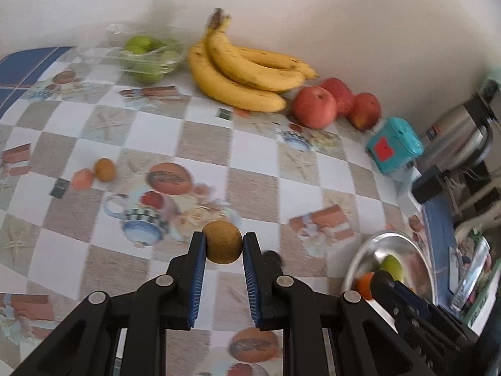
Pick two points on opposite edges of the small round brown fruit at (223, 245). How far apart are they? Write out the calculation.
True size ~ 2.5 cm
Endpoints: (220, 220), (226, 264)
Size in pixels = sqrt((226 - 220)**2 + (264 - 220)**2) = 44 px
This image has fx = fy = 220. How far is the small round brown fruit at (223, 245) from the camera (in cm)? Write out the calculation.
Depth = focal length * true size / size in pixels = 220 * 2.5 / 44 = 12.5 cm
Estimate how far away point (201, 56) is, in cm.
29.8
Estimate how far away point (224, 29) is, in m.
0.292
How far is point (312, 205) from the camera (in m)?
0.268
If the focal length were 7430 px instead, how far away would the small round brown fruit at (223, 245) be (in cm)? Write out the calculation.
Depth = focal length * true size / size in pixels = 7430 * 2.5 / 44 = 422.2 cm
